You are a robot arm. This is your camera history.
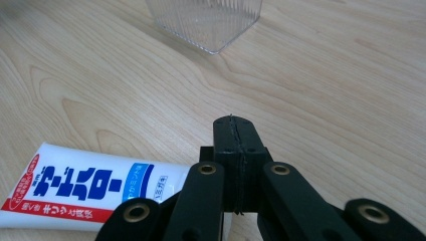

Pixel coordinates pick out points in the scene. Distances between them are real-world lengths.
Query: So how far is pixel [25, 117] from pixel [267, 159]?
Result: Estimated: 220 millimetres.
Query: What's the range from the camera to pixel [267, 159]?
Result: It's roughly 81 millimetres from the lens.
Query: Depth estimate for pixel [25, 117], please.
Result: It's roughly 194 millimetres from the lens.
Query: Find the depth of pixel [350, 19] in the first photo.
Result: The camera is 230 millimetres from pixel [350, 19] in the first photo.
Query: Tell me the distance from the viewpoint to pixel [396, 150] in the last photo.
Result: Approximately 152 millimetres.
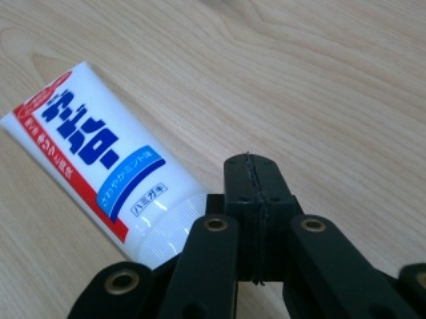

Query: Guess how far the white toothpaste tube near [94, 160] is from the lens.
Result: Close to 134 millimetres.
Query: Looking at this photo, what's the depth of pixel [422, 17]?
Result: Roughly 182 millimetres from the viewpoint.
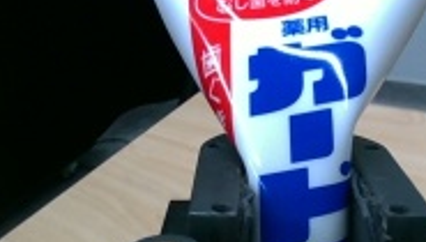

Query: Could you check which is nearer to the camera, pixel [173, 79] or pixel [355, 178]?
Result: It looks like pixel [355, 178] is nearer.
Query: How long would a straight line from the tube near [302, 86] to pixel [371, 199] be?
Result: That's roughly 22 millimetres.
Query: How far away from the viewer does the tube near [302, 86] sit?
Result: The tube near [302, 86] sits about 85 millimetres away.
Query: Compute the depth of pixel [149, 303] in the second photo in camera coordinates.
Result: 54 millimetres.
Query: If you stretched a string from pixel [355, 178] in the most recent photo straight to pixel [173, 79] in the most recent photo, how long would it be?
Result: I get 1593 millimetres.
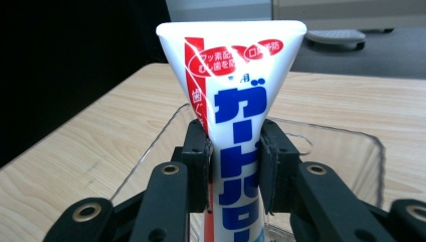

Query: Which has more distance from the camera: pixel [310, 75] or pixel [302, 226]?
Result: Pixel [310, 75] lies farther out.
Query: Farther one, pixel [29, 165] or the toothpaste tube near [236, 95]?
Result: Pixel [29, 165] is the more distant one.
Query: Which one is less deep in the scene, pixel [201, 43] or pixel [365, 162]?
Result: The nearer one is pixel [201, 43].
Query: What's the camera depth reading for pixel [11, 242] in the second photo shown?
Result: 143 millimetres.
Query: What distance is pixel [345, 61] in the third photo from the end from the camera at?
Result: 172 millimetres, roughly.
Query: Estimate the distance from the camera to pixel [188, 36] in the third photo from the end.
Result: I'd estimate 194 millimetres.
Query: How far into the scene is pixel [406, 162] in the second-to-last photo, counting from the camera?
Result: About 429 millimetres.
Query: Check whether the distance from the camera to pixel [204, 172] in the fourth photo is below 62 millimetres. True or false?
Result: False.
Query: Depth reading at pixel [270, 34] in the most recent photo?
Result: Roughly 79 millimetres from the viewpoint.
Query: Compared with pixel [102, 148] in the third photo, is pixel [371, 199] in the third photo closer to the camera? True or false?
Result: True.
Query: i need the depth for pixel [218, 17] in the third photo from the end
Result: Pixel [218, 17] in the third photo from the end sits about 200 millimetres away.
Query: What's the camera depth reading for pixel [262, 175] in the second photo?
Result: Pixel [262, 175] in the second photo sits about 94 millimetres away.
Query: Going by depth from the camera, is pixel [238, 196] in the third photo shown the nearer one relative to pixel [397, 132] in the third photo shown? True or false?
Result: True.
